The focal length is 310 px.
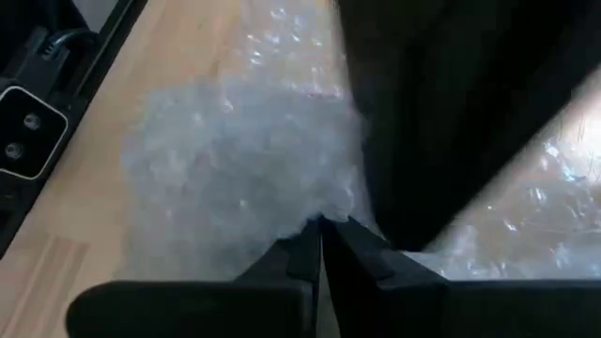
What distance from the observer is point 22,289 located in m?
0.161

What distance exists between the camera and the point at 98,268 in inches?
6.61

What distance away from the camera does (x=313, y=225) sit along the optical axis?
85 mm

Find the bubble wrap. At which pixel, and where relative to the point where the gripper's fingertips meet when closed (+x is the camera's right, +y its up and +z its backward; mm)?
[315,208], offset (-5, 6, 8)

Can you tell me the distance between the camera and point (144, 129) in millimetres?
191

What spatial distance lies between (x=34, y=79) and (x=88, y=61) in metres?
0.035

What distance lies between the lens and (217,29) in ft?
0.720

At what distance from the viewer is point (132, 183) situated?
18.2 cm

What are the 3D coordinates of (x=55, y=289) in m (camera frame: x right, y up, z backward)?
(-0.131, -0.064, -0.163)

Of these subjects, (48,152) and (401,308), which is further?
(48,152)

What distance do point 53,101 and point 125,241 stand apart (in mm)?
94

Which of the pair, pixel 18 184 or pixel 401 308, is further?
pixel 18 184

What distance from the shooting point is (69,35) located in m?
0.194

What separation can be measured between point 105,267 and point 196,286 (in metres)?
0.169

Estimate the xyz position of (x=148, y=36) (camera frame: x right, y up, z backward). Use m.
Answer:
(-0.105, 0.094, -0.212)

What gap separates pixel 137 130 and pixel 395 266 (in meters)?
0.182

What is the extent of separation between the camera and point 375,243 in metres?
0.075
